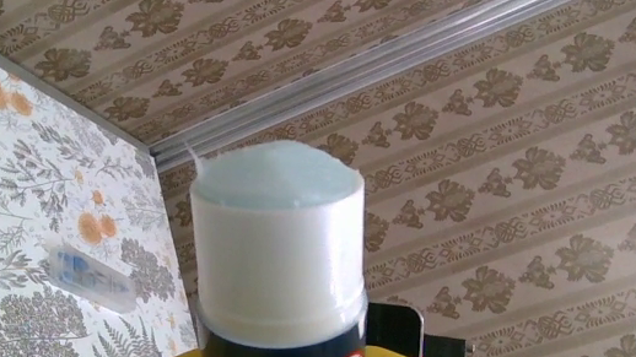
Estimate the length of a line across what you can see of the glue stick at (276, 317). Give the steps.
True span ~ 2.3 cm
Opposite edges: (199, 320), (365, 315)
Span in the image = sqrt((365 - 199)**2 + (320 - 315)**2) = 166 px
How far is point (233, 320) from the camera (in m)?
0.061
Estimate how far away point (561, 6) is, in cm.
74.5
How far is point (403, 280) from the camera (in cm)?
72.1
